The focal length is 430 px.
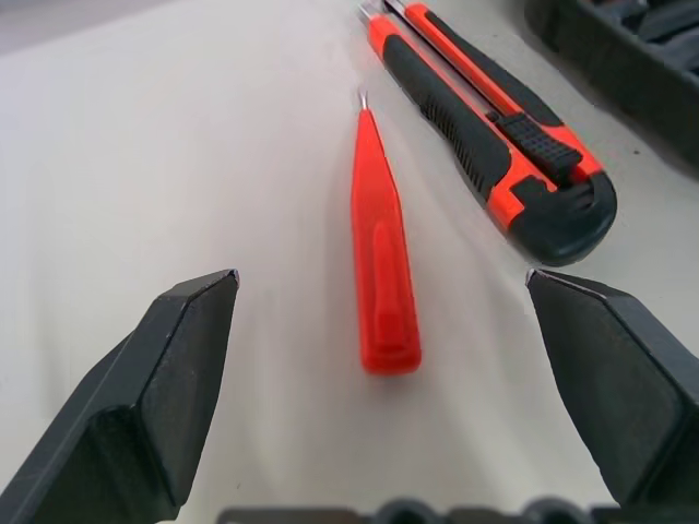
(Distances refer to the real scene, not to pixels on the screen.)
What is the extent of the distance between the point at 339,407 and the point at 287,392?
15mm

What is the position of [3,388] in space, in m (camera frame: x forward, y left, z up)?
(0.122, 0.100, -0.036)

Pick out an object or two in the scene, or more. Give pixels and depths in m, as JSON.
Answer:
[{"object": "utility knife", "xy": [492, 120], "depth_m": 0.148}]

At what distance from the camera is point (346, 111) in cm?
16.6

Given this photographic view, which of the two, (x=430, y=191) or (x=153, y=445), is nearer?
(x=153, y=445)

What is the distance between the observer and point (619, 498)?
70 mm

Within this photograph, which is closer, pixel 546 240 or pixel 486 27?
pixel 546 240

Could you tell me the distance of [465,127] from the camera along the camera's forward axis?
148 mm

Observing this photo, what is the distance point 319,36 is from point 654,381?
0.606ft

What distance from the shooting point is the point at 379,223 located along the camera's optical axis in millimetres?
130

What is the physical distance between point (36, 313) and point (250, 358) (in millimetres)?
72

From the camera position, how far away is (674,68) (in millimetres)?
135

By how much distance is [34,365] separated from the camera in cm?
12.5

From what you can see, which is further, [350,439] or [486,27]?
[486,27]

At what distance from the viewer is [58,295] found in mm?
135

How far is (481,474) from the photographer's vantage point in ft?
0.344

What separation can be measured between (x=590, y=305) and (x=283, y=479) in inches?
3.19

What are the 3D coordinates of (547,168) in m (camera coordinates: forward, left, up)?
(0.134, -0.062, 0.030)
